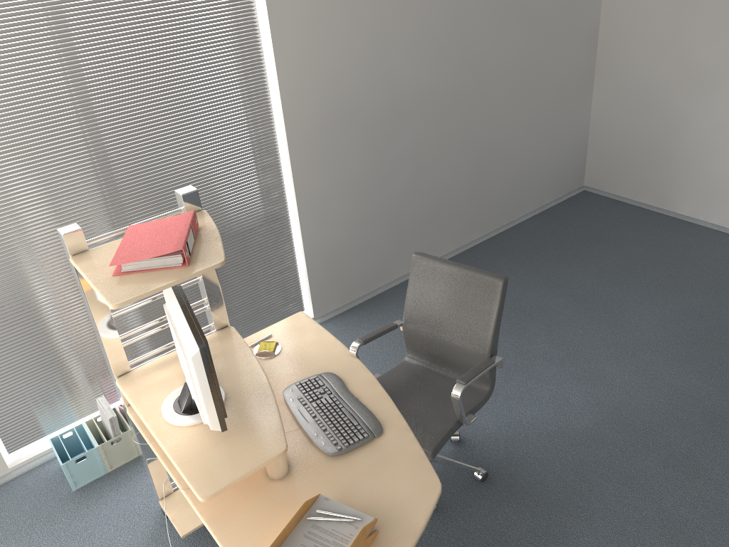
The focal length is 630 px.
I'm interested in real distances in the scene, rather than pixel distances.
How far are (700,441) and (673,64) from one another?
10.0ft

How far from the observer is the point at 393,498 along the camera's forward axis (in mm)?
2179

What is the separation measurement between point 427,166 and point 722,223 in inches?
97.7

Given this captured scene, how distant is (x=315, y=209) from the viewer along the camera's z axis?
407 centimetres

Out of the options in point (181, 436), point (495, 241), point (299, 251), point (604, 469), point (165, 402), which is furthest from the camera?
point (495, 241)

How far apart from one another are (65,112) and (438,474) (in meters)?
2.54

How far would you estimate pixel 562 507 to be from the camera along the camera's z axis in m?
2.95

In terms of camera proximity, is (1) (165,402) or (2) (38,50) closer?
(1) (165,402)

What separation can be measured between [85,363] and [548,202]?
4045 mm

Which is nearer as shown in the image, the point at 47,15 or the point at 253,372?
the point at 253,372

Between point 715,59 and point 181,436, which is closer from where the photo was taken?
point 181,436

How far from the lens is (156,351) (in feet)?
9.01

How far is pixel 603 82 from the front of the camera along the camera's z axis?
5.41 meters

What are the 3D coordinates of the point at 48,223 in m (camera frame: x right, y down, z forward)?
(-1.57, -0.25, 3.15)

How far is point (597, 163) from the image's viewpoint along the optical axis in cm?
575

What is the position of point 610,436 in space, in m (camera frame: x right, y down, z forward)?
(1.28, 0.85, 3.30)

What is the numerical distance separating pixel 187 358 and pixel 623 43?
180 inches

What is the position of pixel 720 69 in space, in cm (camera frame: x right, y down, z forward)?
(261, -150, 463)

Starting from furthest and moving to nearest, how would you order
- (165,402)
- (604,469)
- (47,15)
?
(604,469)
(47,15)
(165,402)

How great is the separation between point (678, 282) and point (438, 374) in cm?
236

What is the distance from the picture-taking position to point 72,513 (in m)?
3.17

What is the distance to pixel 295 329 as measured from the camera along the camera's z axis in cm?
311

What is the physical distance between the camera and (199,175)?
356 centimetres
